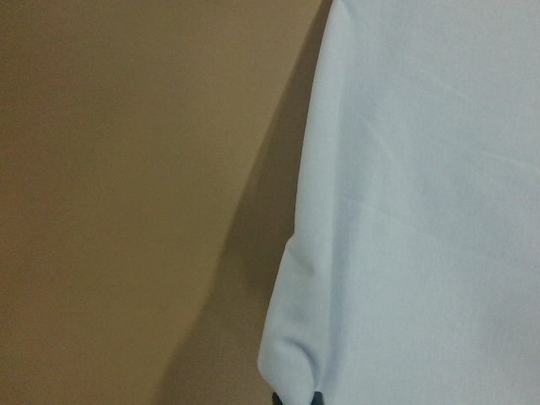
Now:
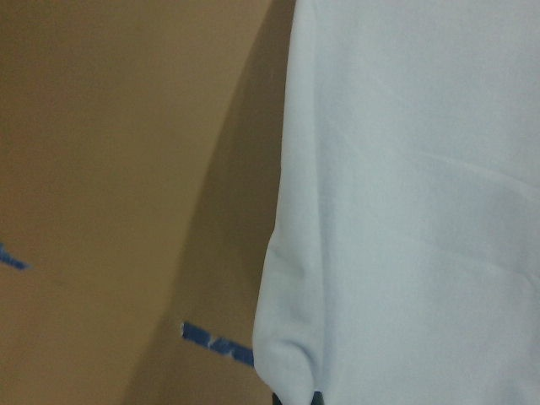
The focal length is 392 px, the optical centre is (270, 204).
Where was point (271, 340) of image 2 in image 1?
moved
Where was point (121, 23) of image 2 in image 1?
[85, 86]
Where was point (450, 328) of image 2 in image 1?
out of view
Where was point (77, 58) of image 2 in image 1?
[31, 125]
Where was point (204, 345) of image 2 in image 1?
out of view
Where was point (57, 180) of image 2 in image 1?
out of view
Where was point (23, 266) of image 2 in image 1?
out of view
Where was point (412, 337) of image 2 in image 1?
out of view
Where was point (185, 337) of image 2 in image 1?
out of view
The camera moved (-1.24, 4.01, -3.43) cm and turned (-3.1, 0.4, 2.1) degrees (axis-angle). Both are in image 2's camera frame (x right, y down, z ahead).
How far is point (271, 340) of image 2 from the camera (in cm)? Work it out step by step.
In image 1: it moved, so can't triangulate
Estimated depth ≈ 17.9 cm
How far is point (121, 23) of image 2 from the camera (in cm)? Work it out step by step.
In image 1: (85, 86)
Lens distortion: small
Without the rotation = (85, 86) rotated by (3.1, -0.4, -2.1) degrees = (74, 69)
Shift in x = 74 - 121 = -47 px
Pixels from centre = 74 - 270 = -196 px
Depth = (focal length · move right - pixels from centre · move ahead) / shift = (392 · (-1.24) - (-196) · (-3.43)) / (-47) = (-486.08 - 672.28) / (-47) = -1158.36 / (-47) = 24.6 cm
